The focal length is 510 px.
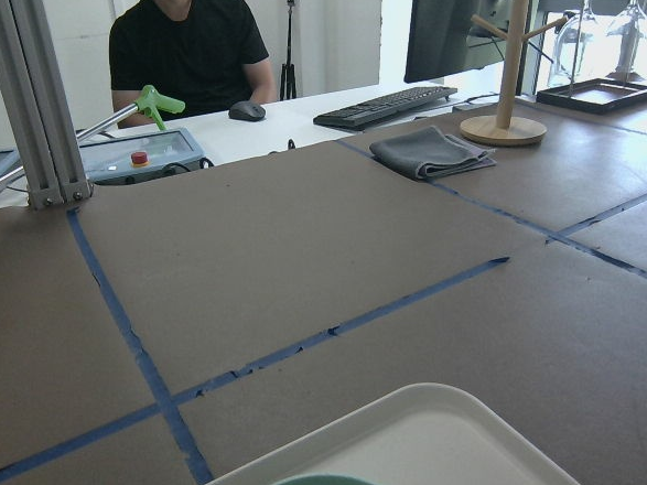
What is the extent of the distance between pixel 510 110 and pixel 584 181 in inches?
8.17

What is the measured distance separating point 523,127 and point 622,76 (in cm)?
48.3

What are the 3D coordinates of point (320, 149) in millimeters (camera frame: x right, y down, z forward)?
(-5, -141, 776)

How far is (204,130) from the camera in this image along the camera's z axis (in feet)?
4.149

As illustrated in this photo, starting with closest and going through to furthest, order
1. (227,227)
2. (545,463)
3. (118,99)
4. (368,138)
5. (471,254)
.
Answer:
(545,463) < (471,254) < (227,227) < (368,138) < (118,99)

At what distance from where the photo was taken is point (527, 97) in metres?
1.032

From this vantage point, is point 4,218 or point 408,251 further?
point 4,218

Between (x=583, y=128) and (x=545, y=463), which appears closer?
(x=545, y=463)

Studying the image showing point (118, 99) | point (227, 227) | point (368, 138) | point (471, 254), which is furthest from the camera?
point (118, 99)

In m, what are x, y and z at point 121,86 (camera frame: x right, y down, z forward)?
(-0.630, -0.488, 1.590)

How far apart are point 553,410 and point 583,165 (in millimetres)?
469

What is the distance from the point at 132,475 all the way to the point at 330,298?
201mm

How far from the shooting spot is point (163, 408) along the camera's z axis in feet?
1.055

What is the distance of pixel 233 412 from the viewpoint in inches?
12.49

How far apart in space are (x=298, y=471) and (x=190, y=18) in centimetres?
156.9

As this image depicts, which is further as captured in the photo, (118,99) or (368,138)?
(118,99)

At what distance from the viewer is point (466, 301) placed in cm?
41.6

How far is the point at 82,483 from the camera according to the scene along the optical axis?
0.275 meters

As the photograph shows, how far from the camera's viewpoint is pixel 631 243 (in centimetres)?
49.5

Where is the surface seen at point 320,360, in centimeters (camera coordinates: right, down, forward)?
(-0.2, 8.3, 35.7)

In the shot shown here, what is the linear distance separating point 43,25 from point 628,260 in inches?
24.09

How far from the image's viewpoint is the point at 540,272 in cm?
45.2

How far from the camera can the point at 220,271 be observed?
467mm
